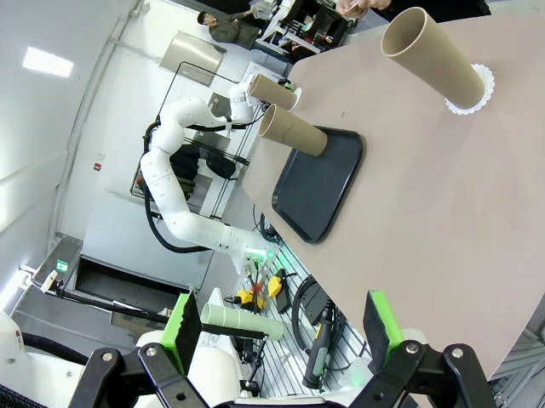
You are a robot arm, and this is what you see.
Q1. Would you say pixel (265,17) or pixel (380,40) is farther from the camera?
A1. pixel (265,17)

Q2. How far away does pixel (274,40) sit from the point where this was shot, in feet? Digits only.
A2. 11.1

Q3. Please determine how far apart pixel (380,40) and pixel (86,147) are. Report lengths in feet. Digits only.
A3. 14.5

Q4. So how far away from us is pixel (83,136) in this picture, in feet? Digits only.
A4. 12.5

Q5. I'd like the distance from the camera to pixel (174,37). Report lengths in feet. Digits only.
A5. 12.2

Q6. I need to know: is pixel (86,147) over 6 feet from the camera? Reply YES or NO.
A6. YES

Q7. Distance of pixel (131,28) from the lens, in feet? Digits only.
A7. 11.5

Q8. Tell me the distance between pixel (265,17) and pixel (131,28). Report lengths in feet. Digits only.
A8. 6.3

